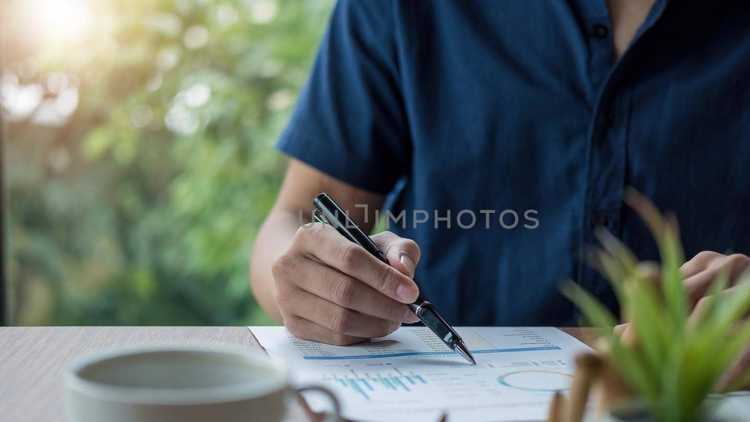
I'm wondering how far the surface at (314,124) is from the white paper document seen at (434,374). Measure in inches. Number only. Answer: 17.0
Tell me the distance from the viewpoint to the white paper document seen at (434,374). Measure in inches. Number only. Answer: 33.4
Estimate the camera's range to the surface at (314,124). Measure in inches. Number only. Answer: 47.6
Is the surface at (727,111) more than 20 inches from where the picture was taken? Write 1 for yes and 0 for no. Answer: 1
